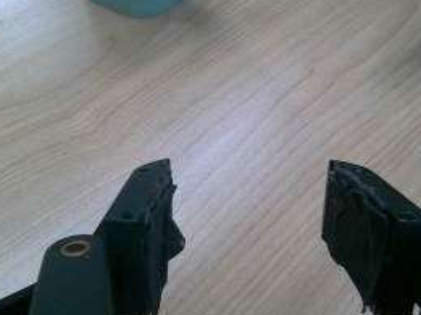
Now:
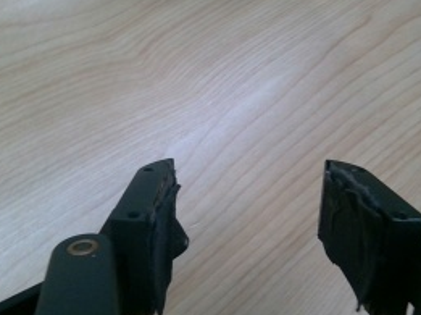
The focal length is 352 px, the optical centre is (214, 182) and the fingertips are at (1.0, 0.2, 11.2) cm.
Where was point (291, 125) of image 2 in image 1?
[243, 177]
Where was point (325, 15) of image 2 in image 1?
[269, 73]
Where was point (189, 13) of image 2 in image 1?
[143, 85]
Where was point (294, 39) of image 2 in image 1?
[242, 98]
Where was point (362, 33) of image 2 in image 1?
[305, 85]
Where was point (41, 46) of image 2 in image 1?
[8, 128]
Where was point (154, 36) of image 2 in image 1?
[111, 109]
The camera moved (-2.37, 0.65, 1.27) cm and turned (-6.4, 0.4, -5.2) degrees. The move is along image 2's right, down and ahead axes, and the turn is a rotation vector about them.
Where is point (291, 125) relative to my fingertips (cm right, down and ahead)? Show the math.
Same point in image 1: (243, 177)
Lens distortion: small
Without the rotation = (243, 177) rotated by (6.4, -0.4, 5.2) degrees = (243, 140)
Shift in x = 243 − 291 = -48 px
Pixels from centre = 243 − 214 = 29 px
Depth = (focal length × move right − pixels from centre × move ahead) ÷ shift = (352 × (-2.37) − 29 × 1.27) ÷ (-48) = (-834.24 − 36.83) ÷ (-48) = -871.07 ÷ (-48) = 18.1 cm
Right of the camera = (x − centre x) × depth ÷ focal length = (291 − 214) × 18.1 ÷ 352 = 4.0 cm
Down from the camera = (y − centre y) × depth ÷ focal length = (125 − 182) × 18.1 ÷ 352 = -2.9 cm
From the fingertips = (right, down, depth) − fingertips = (4.0, -2.9, 18.1) − (1.0, 0.2, 11.2) = (3.0, -3.1, 6.9) cm
Would the fingertips close on that exact spot? no
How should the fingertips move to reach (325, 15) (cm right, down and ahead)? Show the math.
Same point in image 1: (269, 73)
Lens distortion: small
Without the rotation = (269, 73) rotated by (6.4, -0.4, 5.2) degrees = (281, 34)
Shift in x = 281 − 325 = -44 px
Pixels from centre = 281 − 214 = 67 px
Depth = (focal length × move right − pixels from centre × move ahead) ÷ shift = (352 × (-2.37) − 67 × 1.27) ÷ (-44) = (-834.24 − 85.09) ÷ (-44) = -919.33 ÷ (-44) = 20.9 cm
Right of the camera = (x − centre x) × depth ÷ focal length = (325 − 214) × 20.9 ÷ 352 = 6.6 cm
Down from the camera = (y − centre y) × depth ÷ focal length = (15 − 182) × 20.9 ÷ 352 = -9.9 cm
From the fingertips = (right, down, depth) − fingertips = (6.6, -9.9, 20.9) − (1.0, 0.2, 11.2) = (5.6, -10.1, 9.7) cm
Would the fingertips close on that exact spot? no
